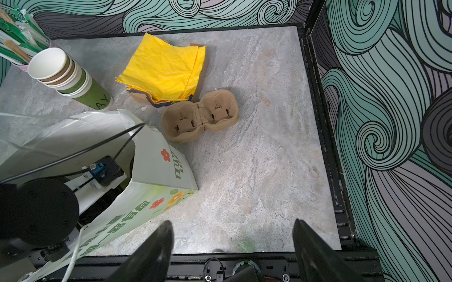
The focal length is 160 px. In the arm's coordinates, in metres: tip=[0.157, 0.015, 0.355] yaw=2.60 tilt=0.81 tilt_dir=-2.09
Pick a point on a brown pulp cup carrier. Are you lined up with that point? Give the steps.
Brown pulp cup carrier: at (187, 118)
Going straight down, the gripper lands at: (233, 206)
Error right in the picture ≈ -0.141 m
Error up in the picture ≈ 0.236 m
Picture right, in the arm's axes = (cos(yaw), sin(yaw)) = (cos(2.60), sin(2.60)) = (-0.857, 0.516)
Picture up, in the arm's axes = (-sin(yaw), cos(yaw)) = (-0.516, -0.857)
Move = error right · picture right + error up · picture up = -0.141 · (-0.857, 0.516) + 0.236 · (-0.516, -0.857) = (-0.001, -0.275) m
Goal = tip + move = (0.157, 0.015) + (-0.001, -0.275) = (0.156, -0.260) m
Distance to move = √((-0.001)² + (-0.275)²) = 0.275 m
Lined up (within 0.02 m)? 0.275 ≥ 0.02, so no
